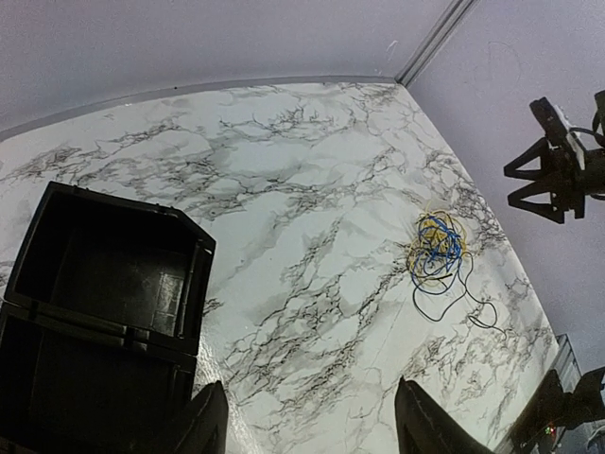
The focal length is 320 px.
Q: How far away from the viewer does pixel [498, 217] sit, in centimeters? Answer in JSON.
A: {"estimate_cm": 62.9}
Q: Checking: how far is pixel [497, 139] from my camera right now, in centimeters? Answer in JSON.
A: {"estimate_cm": 58.1}
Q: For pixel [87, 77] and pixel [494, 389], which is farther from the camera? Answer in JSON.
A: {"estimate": "pixel [494, 389]"}
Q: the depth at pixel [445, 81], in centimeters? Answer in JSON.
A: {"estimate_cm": 63.8}
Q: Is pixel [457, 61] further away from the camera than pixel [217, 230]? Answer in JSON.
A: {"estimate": true}
